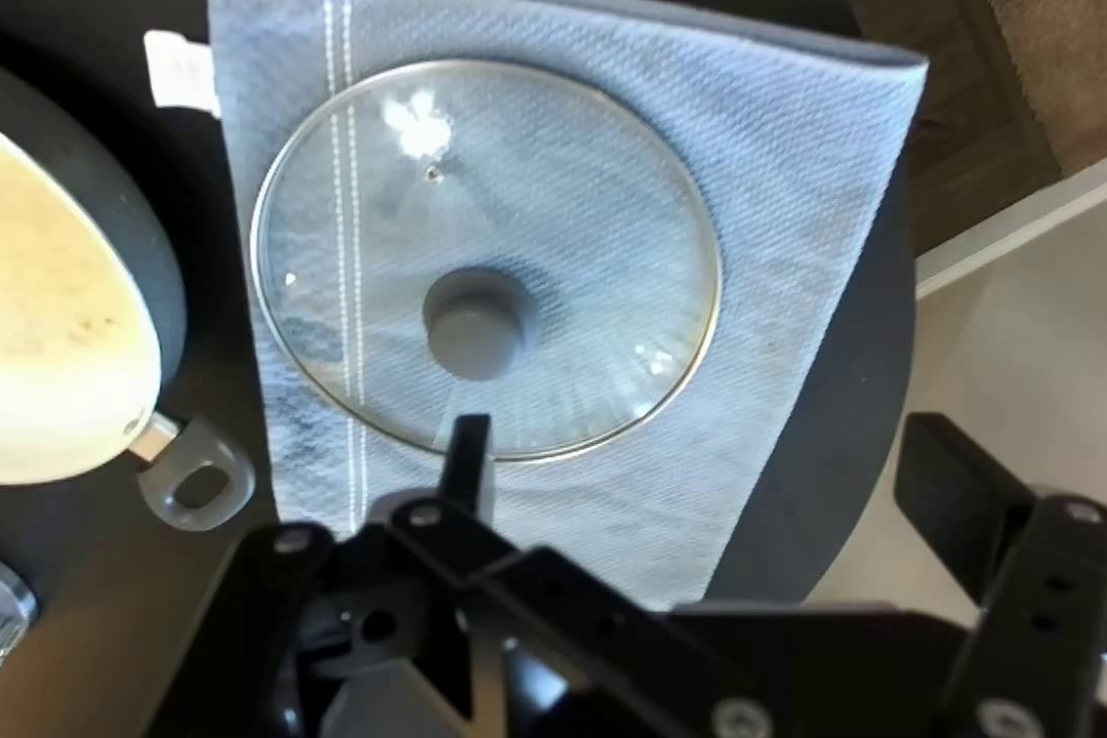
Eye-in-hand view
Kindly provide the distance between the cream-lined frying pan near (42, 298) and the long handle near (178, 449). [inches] 5.1
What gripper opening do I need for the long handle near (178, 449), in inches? 2.8
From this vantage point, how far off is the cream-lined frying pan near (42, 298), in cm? 45.9
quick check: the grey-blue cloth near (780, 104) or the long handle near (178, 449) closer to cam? grey-blue cloth
